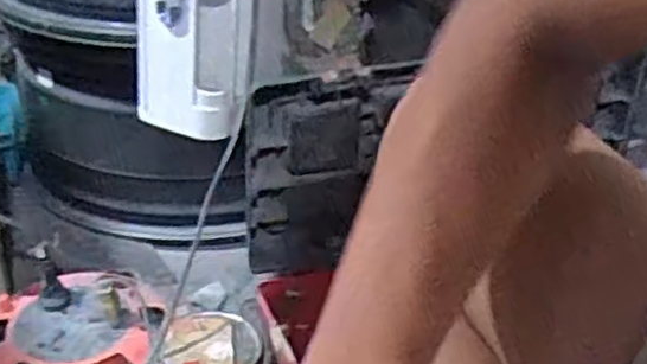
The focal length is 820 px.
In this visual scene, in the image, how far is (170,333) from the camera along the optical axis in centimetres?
74.2

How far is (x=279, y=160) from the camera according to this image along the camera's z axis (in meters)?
0.75

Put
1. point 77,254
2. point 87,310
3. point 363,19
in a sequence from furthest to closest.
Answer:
1. point 77,254
2. point 87,310
3. point 363,19

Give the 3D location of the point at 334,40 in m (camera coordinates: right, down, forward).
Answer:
(0.010, -0.125, 0.735)

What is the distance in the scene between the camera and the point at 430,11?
153.4 centimetres

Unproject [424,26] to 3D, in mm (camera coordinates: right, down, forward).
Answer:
(186, -286, 1540)

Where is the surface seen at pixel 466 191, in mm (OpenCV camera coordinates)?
(60, 4, 353)

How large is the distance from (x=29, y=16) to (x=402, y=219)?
0.74m

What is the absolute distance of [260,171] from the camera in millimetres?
753

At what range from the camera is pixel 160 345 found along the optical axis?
731 mm

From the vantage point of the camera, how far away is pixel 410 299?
35.2 centimetres

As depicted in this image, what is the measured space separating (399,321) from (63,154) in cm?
83.5

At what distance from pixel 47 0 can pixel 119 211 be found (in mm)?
288

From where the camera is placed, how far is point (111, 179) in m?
1.08

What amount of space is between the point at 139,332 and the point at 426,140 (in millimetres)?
522

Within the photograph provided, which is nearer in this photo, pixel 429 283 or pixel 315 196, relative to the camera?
pixel 429 283

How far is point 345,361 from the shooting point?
0.36 m

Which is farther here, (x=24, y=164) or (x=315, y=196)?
(x=24, y=164)

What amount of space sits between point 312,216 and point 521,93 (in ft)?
1.53

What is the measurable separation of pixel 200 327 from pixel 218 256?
0.31 metres

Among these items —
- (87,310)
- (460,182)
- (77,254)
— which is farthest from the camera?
(77,254)

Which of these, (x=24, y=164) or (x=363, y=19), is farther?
(x=24, y=164)

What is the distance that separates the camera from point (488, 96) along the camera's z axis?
13.56 inches
